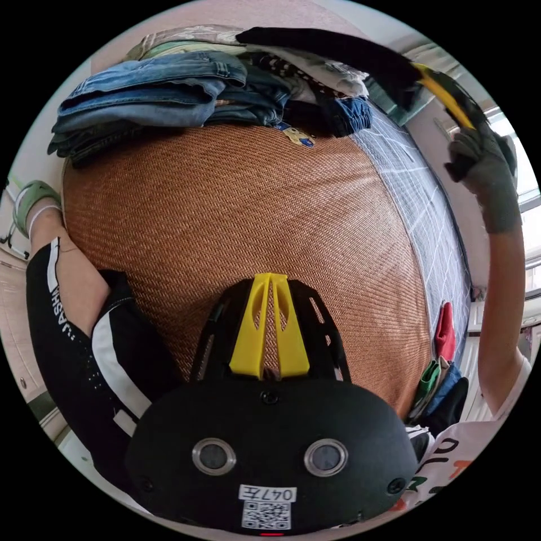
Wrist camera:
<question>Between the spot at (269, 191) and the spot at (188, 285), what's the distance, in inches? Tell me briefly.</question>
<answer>A straight line from the spot at (269, 191) to the spot at (188, 285) would be 10.9in long.</answer>
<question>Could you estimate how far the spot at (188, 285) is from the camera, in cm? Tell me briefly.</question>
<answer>From the lens, the spot at (188, 285) is about 26.7cm away.</answer>
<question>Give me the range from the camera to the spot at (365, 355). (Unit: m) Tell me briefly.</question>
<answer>From the viewpoint of this photo, the spot at (365, 355) is 0.426m away.</answer>
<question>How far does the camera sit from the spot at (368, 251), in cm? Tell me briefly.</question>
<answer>Looking through the camera, the spot at (368, 251) is about 47.3cm away.</answer>
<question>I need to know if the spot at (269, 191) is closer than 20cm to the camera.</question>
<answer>No</answer>
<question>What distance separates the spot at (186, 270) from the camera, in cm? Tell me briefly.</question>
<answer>Relative to the camera, the spot at (186, 270) sits at a depth of 26.7cm.</answer>
